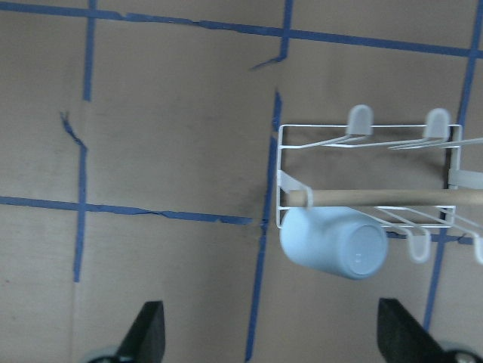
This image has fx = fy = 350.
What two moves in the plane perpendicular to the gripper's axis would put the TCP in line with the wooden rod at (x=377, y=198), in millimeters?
You'd move 94mm to the right and 34mm up.
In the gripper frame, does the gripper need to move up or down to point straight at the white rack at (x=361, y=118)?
Move the gripper up.
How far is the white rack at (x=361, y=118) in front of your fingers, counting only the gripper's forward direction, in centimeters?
Roughly 14.0cm ahead of the tips.
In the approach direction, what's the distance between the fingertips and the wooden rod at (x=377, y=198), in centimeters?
Roughly 12.0cm.
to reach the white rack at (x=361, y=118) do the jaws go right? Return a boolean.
True
